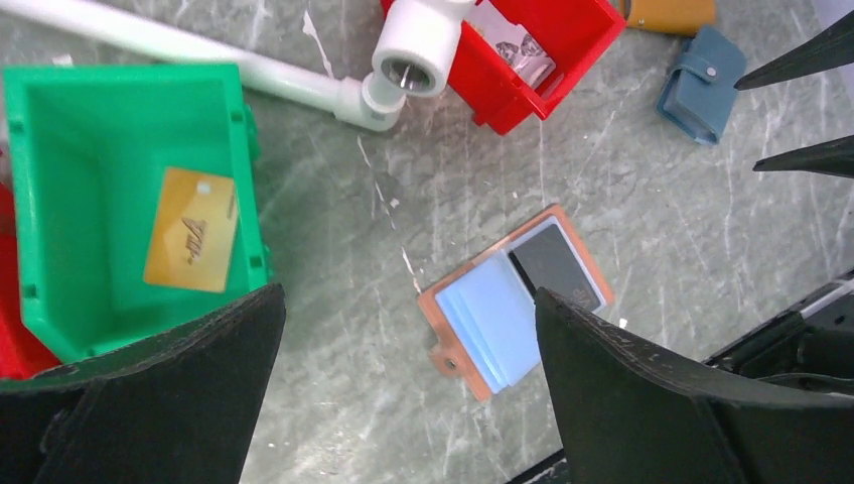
(1) If one person said the gold credit card at column 191, row 229 is left of the teal-blue wallet and another said the teal-blue wallet is left of the gold credit card at column 191, row 229, which claim would be wrong, the second claim or the first claim?
Solution: The second claim
(2) If I push the teal-blue wallet from its left side, will it move toward the centre or away from the centre of the photo?
Solution: Away from the centre
(3) With sorted(objs, key=lambda o: -o.x), would the dark grey credit card at column 557, row 264 appear before or after a detection at the image's centre column?
Solution: Before
(4) If a tape measure were stretched from the dark grey credit card at column 557, row 264 to the gold credit card at column 191, row 229, which way would it unroll in the image, left or right?
Solution: Left
